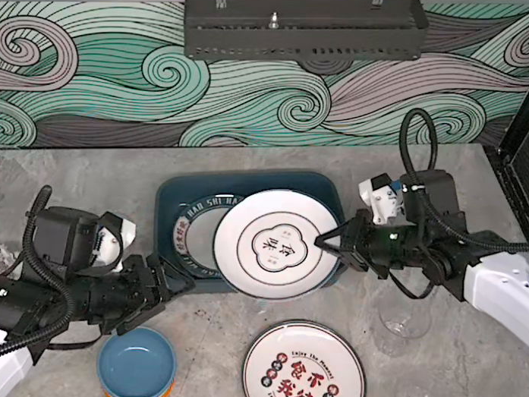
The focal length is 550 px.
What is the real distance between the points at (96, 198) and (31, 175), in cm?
16.2
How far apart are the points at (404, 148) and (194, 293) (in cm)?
47.6
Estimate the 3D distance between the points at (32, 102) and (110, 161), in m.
0.21
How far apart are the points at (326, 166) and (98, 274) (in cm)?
70.8
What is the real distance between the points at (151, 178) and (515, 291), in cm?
80.7
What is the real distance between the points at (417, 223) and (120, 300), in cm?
38.5
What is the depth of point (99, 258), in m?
0.69
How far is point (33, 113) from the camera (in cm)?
121.5
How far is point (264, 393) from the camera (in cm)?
88.0
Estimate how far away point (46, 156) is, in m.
1.24
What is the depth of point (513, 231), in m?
1.11
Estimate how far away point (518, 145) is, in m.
1.25
